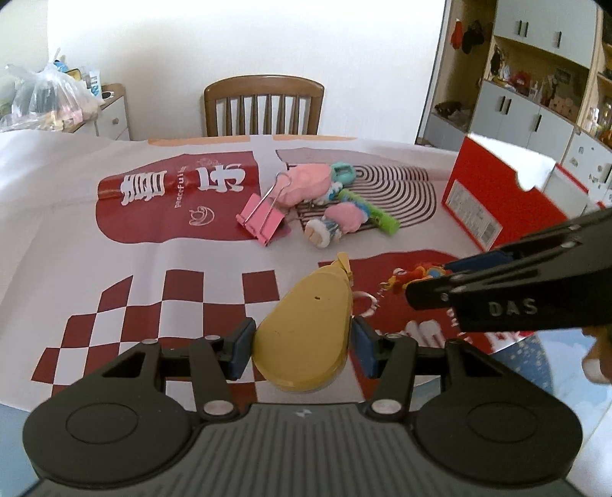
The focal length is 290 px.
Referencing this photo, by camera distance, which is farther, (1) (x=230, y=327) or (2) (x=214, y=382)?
(1) (x=230, y=327)

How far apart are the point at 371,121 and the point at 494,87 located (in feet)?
5.284

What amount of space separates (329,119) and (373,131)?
0.720 ft

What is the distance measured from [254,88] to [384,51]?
21.98 inches

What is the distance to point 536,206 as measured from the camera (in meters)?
0.210

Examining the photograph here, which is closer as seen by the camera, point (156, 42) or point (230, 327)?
point (230, 327)

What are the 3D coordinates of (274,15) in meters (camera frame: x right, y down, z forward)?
(-0.103, -0.858, 0.753)

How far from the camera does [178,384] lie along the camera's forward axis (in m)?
0.154

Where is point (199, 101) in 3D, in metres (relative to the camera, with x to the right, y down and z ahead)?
(-0.390, -0.578, 0.922)

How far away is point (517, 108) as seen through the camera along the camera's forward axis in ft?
4.988

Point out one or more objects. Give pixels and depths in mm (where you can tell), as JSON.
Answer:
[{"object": "green tube", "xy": [376, 214], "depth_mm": 290}, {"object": "yellow teardrop-shaped case", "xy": [306, 325], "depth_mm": 137}, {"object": "pink binder clip", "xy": [261, 222], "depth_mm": 269}, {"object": "patterned tablecloth", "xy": [115, 190], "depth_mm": 298}, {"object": "wooden chair", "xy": [264, 86], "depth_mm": 915}, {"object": "red toy", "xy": [420, 273]}]

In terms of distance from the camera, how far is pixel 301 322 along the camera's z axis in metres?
0.139

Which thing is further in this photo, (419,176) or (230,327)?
(419,176)

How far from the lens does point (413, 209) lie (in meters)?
0.337

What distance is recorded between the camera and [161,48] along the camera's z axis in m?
0.734

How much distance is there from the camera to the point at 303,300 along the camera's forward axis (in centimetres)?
14.8

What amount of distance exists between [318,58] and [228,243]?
0.991 meters

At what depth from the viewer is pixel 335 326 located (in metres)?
0.134
